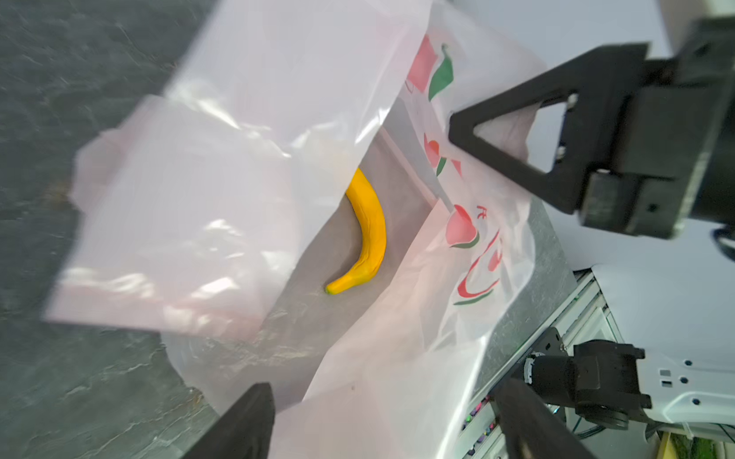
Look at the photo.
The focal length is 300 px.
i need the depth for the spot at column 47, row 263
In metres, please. Estimated at 0.230 metres.
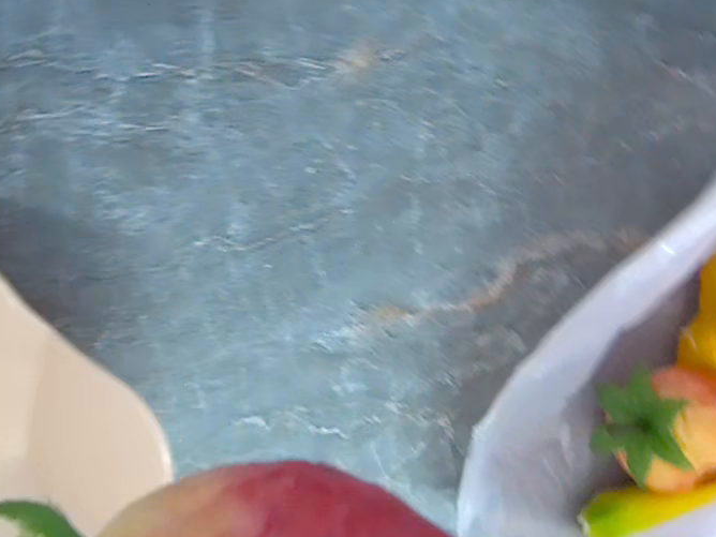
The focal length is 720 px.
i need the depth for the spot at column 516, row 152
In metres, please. Estimated at 0.331 metres.
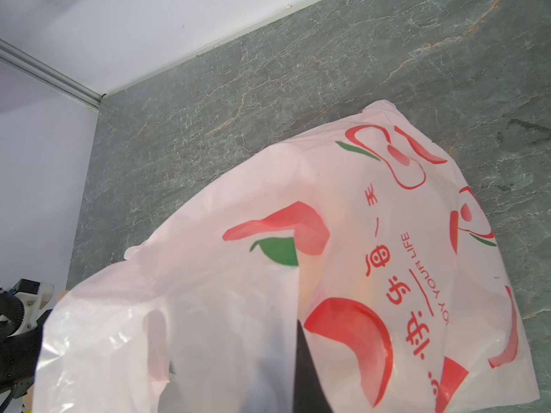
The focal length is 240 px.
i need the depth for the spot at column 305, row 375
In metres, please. Estimated at 0.065 metres.
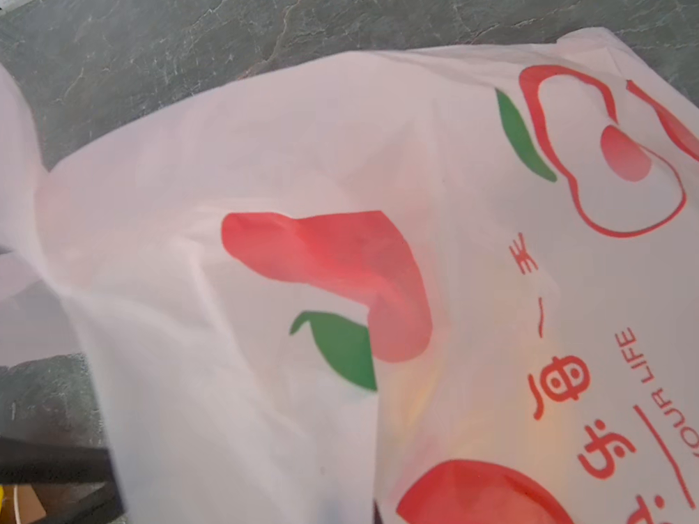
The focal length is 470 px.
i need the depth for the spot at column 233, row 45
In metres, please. Estimated at 0.433 metres.
